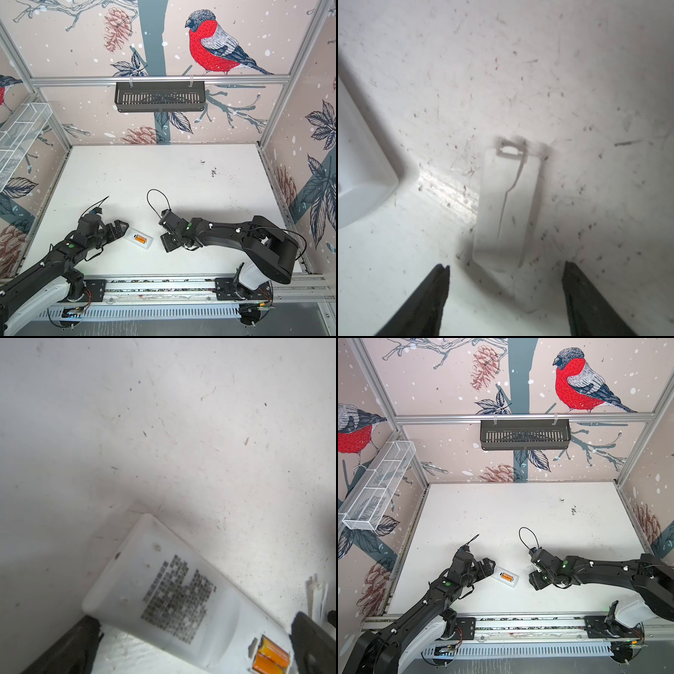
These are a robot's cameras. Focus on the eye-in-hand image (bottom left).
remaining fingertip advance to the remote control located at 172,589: 0.01 m
